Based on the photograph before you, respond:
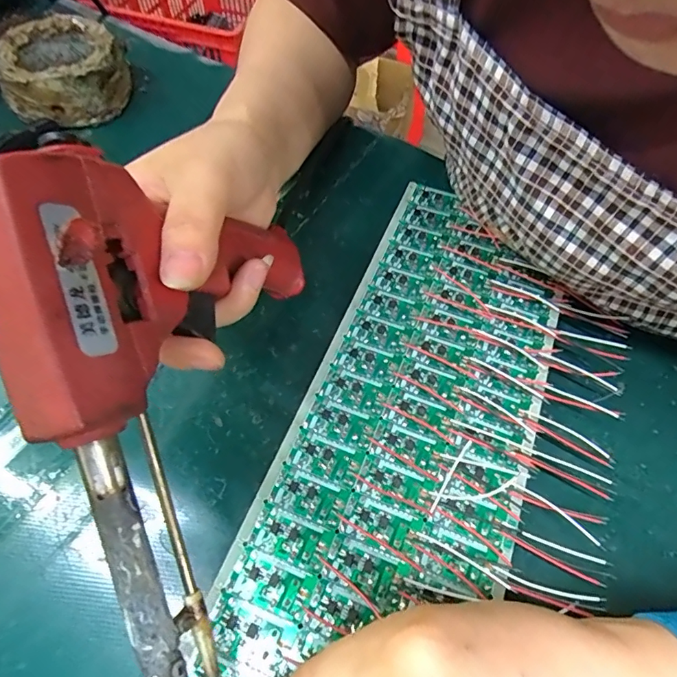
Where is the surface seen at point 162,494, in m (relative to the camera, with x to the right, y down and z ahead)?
(-0.060, 0.054, 0.162)

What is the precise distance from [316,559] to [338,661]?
63 millimetres

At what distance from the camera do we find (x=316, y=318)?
27.7 cm

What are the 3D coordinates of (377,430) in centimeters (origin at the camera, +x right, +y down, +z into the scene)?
(2.0, 4.6, 23.1)

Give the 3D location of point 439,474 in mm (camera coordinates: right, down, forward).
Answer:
(49, 66, 219)

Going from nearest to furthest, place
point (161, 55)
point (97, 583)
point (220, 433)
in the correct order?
point (97, 583), point (220, 433), point (161, 55)

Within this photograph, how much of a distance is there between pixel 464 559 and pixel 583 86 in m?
0.204

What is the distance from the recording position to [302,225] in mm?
317

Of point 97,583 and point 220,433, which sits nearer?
point 97,583

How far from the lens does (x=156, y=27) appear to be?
3.455 ft

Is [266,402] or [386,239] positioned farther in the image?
[386,239]

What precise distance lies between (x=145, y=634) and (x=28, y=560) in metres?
0.102

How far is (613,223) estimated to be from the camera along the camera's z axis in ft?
0.666

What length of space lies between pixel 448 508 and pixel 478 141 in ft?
0.593

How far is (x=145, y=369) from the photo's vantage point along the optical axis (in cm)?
15.4

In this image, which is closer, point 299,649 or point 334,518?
point 299,649

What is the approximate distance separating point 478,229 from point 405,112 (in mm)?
1055

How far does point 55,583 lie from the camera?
0.205 metres

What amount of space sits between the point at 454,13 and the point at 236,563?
26.1 centimetres

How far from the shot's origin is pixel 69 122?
0.354m

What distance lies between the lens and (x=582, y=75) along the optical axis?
18.3 cm

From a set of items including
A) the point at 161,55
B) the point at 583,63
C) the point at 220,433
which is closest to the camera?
the point at 583,63

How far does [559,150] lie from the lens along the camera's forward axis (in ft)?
0.658
